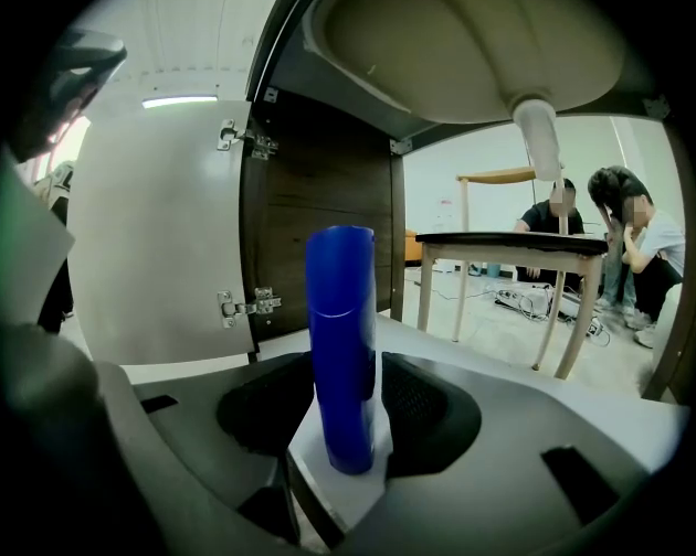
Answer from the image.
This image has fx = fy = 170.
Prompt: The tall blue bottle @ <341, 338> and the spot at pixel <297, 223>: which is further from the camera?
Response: The spot at pixel <297, 223> is farther.

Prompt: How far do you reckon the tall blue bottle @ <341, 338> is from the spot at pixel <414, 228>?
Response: About 335.1 cm.

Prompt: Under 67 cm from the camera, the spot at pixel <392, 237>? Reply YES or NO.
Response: YES

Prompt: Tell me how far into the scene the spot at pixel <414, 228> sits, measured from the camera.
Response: Approximately 300.5 cm.

